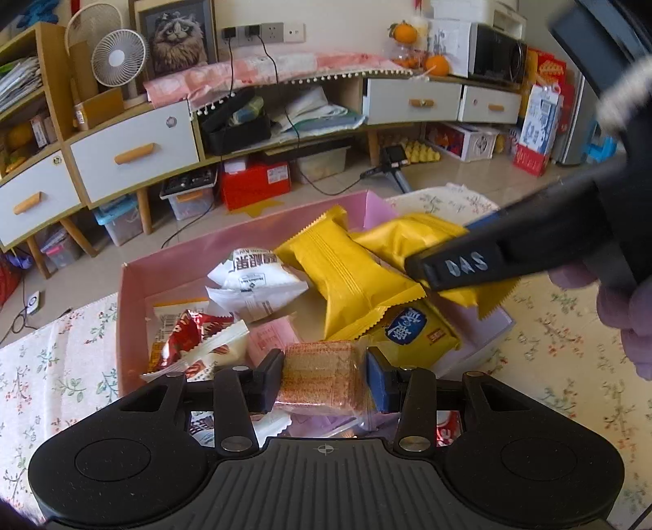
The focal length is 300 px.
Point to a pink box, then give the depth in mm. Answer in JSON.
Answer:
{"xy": [171, 261], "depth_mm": 243}

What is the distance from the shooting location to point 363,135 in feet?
3.756

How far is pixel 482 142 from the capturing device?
1199 millimetres

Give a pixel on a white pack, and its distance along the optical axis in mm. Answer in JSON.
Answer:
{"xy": [253, 281], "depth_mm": 210}

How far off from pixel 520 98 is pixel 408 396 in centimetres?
166.8

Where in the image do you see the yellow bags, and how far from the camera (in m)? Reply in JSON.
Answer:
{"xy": [346, 277], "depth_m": 0.197}

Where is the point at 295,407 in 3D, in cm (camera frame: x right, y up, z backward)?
(-1.5, -5.7, -13.0)

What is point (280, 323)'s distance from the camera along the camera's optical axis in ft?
0.655

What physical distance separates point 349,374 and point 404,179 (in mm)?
956

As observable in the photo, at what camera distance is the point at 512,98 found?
1.071m

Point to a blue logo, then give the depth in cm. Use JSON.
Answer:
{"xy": [415, 334], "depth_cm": 19.6}

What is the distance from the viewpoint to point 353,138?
986 mm

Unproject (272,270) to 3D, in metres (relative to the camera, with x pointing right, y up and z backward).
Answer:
(-0.039, 0.008, -0.212)

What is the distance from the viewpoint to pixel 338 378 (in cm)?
12.9

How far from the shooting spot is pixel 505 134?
126.0 cm

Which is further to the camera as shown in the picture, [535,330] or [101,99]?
[101,99]

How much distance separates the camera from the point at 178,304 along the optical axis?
238 millimetres

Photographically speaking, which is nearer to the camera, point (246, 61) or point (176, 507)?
point (176, 507)

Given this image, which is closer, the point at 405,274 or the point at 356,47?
the point at 405,274

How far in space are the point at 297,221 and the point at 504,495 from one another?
0.881ft

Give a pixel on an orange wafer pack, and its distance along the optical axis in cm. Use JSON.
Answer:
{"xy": [320, 379], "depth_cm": 13.0}

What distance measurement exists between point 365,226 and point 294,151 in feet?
2.323

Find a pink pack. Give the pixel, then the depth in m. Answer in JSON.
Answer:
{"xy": [270, 338], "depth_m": 0.190}
